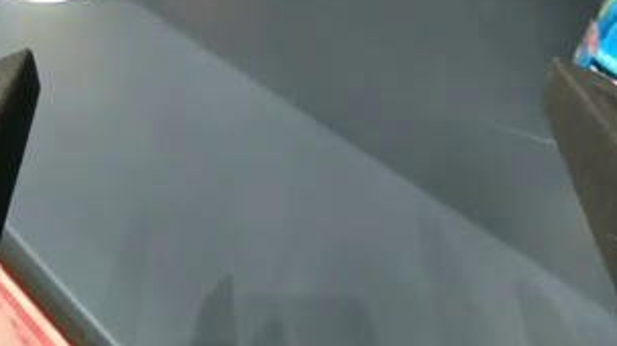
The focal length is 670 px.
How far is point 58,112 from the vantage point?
27.3 cm

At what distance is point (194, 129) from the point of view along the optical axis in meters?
0.271

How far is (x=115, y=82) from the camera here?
285mm

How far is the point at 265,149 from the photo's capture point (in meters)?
0.266

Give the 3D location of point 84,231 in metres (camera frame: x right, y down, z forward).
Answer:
(-0.082, 0.021, 0.238)

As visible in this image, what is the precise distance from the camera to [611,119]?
10.8cm

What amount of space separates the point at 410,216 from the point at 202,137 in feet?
0.287

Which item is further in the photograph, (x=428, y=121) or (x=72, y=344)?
(x=428, y=121)

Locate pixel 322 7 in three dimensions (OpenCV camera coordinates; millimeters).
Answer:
(6, -82, 322)

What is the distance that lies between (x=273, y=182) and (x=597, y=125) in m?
0.159

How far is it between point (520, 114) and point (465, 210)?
0.186 ft

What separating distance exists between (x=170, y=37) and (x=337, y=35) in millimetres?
79

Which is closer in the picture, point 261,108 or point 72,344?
point 72,344

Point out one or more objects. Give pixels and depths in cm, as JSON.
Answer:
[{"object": "grey shelf deck", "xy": [310, 117], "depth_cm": 27.7}]

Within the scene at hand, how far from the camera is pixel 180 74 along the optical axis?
11.40 inches

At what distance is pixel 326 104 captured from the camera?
28.2 centimetres

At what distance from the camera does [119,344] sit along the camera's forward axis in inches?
8.44
